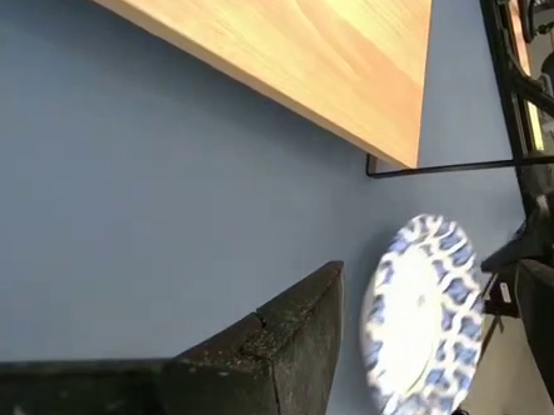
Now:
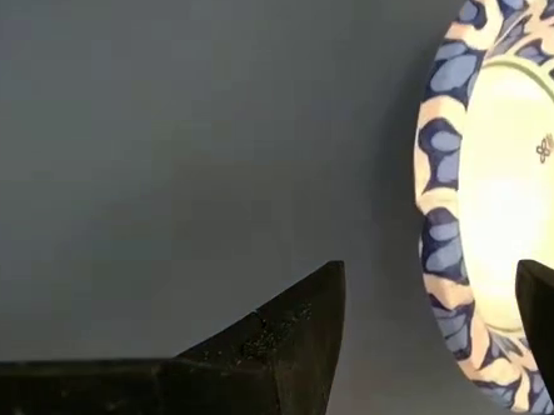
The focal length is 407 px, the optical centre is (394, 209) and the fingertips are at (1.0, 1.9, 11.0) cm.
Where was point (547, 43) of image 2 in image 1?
[433, 247]
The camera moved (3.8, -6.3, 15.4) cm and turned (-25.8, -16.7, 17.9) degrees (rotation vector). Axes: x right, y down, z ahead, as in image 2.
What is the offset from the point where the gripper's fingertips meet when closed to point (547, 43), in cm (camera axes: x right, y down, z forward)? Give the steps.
In image 1: (433, 247)
Lens distortion: too large to triangulate
Depth ≈ 19.3 cm
Right of the camera = (x − centre x) × depth ÷ focal length = (547 − 394) × 19.3 ÷ 407 = 7.3 cm
Down from the camera = (y − centre y) × depth ÷ focal length = (43 − 209) × 19.3 ÷ 407 = -7.9 cm
From the fingertips = (right, down, depth) − fingertips = (7.3, -7.9, 19.3) − (1.0, 1.9, 11.0) = (6.3, -9.8, 8.3) cm
Between the fingers? no
